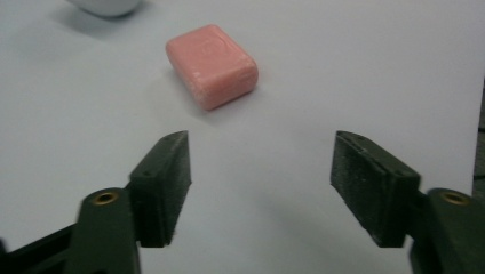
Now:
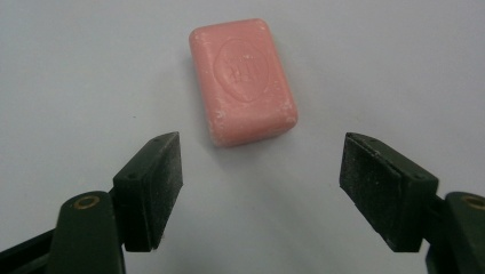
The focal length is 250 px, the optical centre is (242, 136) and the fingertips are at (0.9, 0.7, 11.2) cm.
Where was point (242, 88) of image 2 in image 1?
[209, 58]
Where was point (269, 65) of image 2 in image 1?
[225, 41]
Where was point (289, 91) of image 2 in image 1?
[244, 50]
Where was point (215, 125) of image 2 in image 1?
[195, 82]
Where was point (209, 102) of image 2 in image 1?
[187, 72]
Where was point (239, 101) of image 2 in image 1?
[209, 65]
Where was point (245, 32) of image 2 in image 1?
[203, 32]
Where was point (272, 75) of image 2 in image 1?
[229, 45]
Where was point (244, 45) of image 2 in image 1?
[204, 37]
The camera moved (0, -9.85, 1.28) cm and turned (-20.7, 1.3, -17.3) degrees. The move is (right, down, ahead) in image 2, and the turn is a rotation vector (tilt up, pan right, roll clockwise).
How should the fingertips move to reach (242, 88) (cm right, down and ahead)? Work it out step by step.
Match in image 1: (209, 58)
Lens distortion: small
Without the rotation = (209, 58) rotated by (20.7, -1.3, 17.3) degrees = (241, -68)
Parallax in y = -68 - 88 = -156 px
Pixels from centre = -68 - 136 = -204 px
Depth = (focal length * move down - pixels from centre * move ahead) / parallax = (250 * (-9.85) - (-204) * 1.28) / (-156) = (-2462.5 - (-261.12)) / (-156) = -2201.38 / (-156) = 14.1 cm
Right of the camera = (x - centre x) * depth / focal length = (242 - 242) * 14.1 / 250 = 0.0 cm
Down from the camera = (y - centre y) * depth / focal length = (88 - 136) * 14.1 / 250 = -2.7 cm
Offset = (right, down, depth) - fingertips = (0.0, -2.7, 14.1) - (0.9, 0.7, 11.2) = (-0.9, -3.4, 2.9) cm
Between the fingers? no
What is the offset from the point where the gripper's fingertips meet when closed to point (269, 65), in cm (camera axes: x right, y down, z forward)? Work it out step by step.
Match in image 1: (225, 41)
Lens distortion: small
Without the rotation = (225, 41) rotated by (20.7, -1.3, 17.3) degrees = (267, -86)
Parallax in y = -86 - 65 = -151 px
Pixels from centre = -86 - 136 = -222 px
Depth = (focal length * move down - pixels from centre * move ahead) / parallax = (250 * (-9.85) - (-222) * 1.28) / (-151) = (-2462.5 - (-284.16)) / (-151) = -2178.34 / (-151) = 14.4 cm
Right of the camera = (x - centre x) * depth / focal length = (269 - 242) * 14.4 / 250 = 1.6 cm
Down from the camera = (y - centre y) * depth / focal length = (65 - 136) * 14.4 / 250 = -4.1 cm
Offset = (right, down, depth) - fingertips = (1.6, -4.1, 14.4) - (0.9, 0.7, 11.2) = (0.7, -4.8, 3.2) cm
Between the fingers? no
